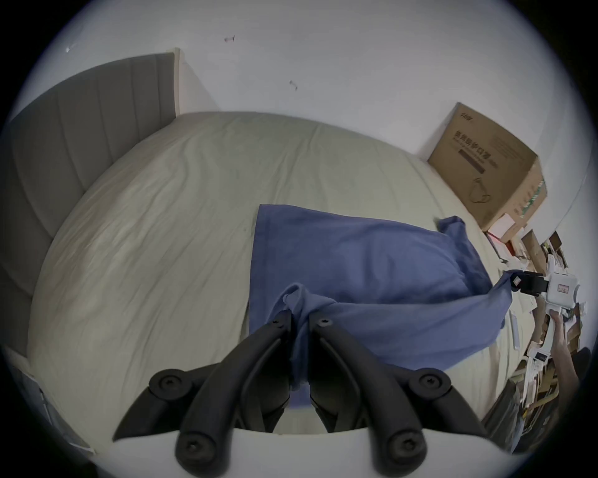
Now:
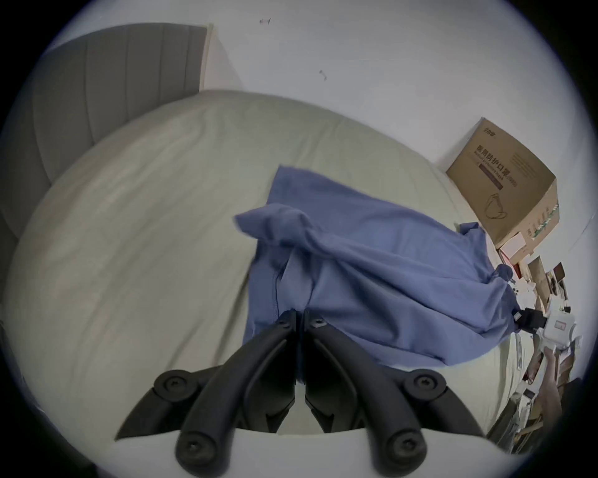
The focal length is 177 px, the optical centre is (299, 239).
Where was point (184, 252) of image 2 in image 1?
[196, 298]
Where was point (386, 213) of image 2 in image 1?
[360, 231]
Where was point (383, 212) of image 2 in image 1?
[356, 231]
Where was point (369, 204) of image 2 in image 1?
[343, 226]
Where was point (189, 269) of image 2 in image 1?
[203, 310]
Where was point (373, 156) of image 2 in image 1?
[349, 166]
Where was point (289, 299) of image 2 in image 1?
hidden
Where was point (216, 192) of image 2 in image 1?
[210, 240]
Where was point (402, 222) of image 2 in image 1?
[376, 235]
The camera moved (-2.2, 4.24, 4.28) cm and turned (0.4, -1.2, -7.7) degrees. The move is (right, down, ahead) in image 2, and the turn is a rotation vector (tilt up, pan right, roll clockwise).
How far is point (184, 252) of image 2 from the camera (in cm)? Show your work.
Match in image 1: (196, 298)
Lens distortion: too large to triangulate
Depth by eye ≈ 14.0 cm
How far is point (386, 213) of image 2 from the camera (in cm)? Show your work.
Match in image 1: (360, 231)
Lens distortion: too large to triangulate
Depth by eye ≈ 25.1 cm
